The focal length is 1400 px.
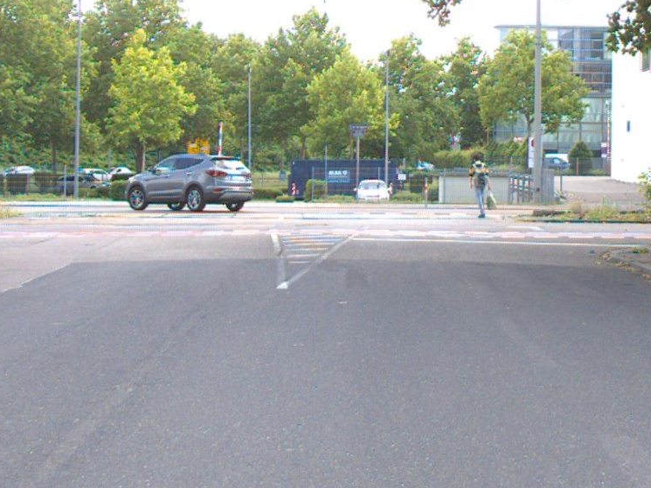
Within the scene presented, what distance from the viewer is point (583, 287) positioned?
17.6 meters

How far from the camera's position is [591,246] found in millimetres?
26321

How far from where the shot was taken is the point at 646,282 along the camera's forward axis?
738 inches

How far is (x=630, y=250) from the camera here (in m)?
24.5

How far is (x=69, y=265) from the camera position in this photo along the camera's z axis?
20.9 meters

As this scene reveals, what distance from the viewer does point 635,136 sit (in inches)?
3024

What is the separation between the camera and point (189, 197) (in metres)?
43.5
